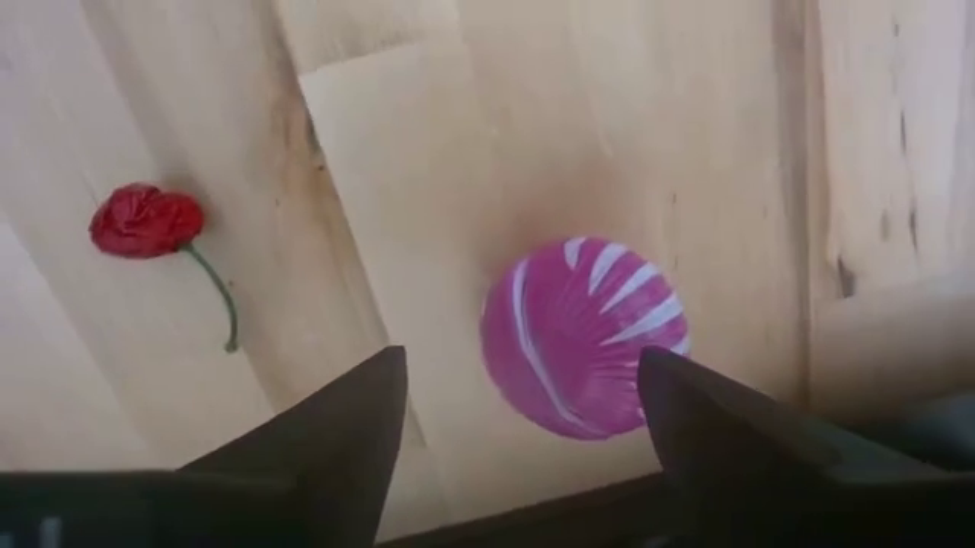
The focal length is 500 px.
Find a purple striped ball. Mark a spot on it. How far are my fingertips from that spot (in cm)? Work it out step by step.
Where the fingertips would meet: pixel (531, 360), depth: about 10.9 cm
Purple striped ball: pixel (584, 305), depth: about 12.1 cm
Ahead = object depth - fingertip depth = 12.1 - 10.9 = 1.2 cm
Right of the fingertips: about 1.4 cm
Down from the fingertips: about -1.1 cm
Straight-line distance = sqrt(ahead^2 + right^2 + down^2) = sqrt(1.2^2 + 1.4^2 + (-1.1)^2) = 2.1 cm
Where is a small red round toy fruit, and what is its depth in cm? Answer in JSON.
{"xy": [147, 221], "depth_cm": 12.5}
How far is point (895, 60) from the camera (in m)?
0.15
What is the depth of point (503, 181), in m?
0.15
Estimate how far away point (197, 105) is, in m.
0.14
